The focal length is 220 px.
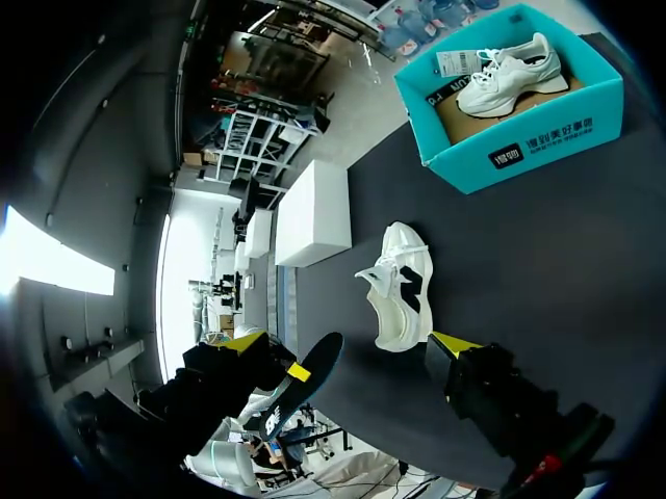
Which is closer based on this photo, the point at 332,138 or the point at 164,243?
the point at 332,138

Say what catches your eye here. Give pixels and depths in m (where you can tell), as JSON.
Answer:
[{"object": "held insole", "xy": [300, 397], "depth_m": 0.308}, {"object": "teal shoebox", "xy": [520, 125]}, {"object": "shoe", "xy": [401, 286], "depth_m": 0.420}, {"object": "white box", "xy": [313, 213], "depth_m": 0.642}]

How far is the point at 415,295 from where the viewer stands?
0.431m

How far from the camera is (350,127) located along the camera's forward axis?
2315 mm

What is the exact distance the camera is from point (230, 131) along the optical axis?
2698 mm

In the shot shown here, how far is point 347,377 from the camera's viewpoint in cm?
65.8

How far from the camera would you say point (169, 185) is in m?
3.475

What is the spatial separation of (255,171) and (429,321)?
180.04 inches

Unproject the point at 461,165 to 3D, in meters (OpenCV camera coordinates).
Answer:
(0.182, -0.146, 0.298)

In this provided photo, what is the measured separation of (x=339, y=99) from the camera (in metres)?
2.657

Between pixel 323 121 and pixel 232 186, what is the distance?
2.380 metres

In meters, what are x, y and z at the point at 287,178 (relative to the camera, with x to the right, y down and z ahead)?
(-1.183, -1.507, 3.934)

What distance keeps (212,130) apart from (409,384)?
3.779 meters

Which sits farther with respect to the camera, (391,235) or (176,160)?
(176,160)

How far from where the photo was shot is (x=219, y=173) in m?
3.913

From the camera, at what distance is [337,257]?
769mm

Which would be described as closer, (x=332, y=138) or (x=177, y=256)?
(x=332, y=138)

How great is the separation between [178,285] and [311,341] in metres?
4.178
